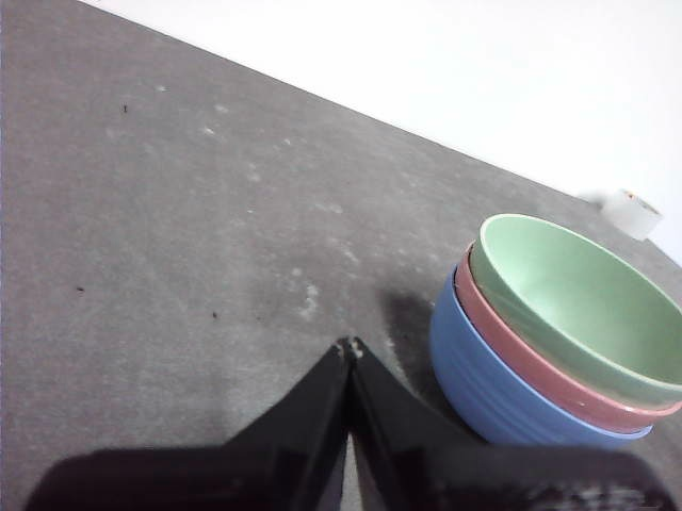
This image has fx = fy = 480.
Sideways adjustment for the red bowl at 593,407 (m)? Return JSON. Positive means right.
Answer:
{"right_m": 0.120}
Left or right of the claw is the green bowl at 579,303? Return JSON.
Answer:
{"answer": "right"}
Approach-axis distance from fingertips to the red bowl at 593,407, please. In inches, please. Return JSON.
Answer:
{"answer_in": 3.3}
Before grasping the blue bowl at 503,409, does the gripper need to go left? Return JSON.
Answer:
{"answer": false}
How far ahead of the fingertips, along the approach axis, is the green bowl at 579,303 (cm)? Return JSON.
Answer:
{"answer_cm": 21.5}
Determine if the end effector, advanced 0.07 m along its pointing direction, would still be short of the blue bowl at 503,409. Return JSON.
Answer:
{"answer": true}
